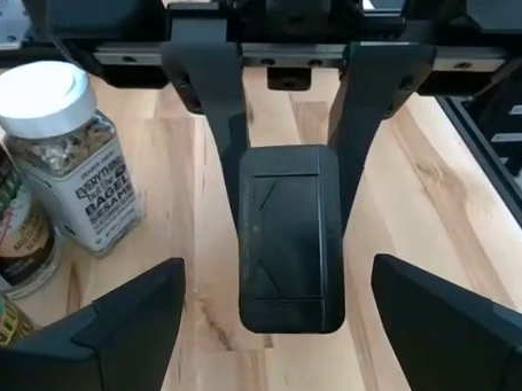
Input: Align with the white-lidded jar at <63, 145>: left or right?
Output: Hmm, left.
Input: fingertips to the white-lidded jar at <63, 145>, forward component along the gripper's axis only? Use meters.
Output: 0.074 meters in the pointing direction.
